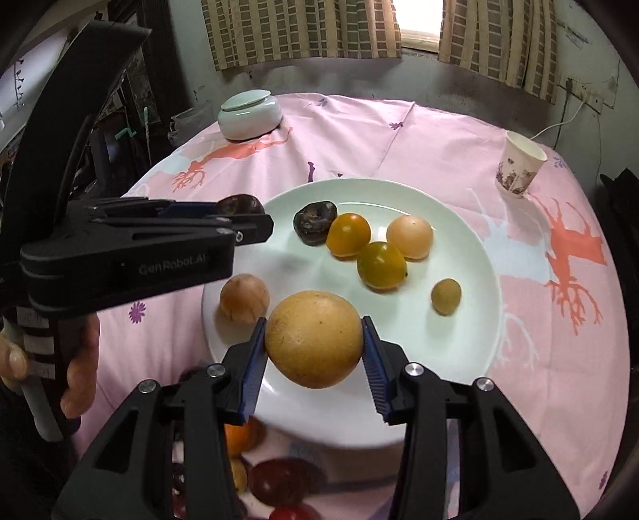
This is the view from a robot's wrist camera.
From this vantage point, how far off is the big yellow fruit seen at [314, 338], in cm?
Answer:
~9.7 cm
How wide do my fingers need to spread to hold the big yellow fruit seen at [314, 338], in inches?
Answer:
~1.7 in
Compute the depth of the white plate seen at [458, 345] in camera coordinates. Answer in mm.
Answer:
~165 mm
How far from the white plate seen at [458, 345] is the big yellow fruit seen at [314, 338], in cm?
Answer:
~13.9 cm
